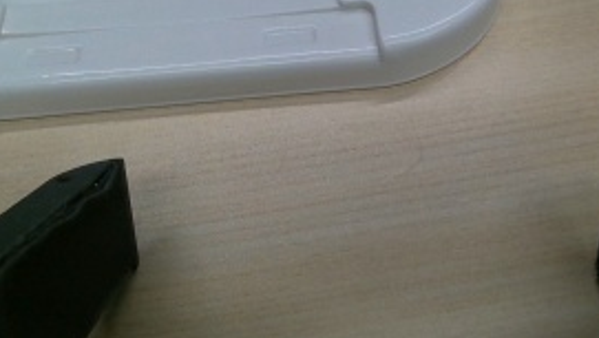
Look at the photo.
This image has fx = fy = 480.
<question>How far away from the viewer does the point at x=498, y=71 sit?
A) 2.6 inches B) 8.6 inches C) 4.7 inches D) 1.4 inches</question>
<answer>C) 4.7 inches</answer>
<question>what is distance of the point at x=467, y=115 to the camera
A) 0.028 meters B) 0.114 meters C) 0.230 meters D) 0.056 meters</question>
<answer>B) 0.114 meters</answer>
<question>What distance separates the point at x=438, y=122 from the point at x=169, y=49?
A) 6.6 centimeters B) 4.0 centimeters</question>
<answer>A) 6.6 centimeters</answer>
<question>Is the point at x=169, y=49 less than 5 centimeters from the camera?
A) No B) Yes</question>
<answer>A) No</answer>
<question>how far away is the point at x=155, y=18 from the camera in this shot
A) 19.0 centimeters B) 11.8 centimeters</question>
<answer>B) 11.8 centimeters</answer>
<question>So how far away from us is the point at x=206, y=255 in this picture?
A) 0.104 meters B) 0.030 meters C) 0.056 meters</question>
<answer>A) 0.104 meters</answer>
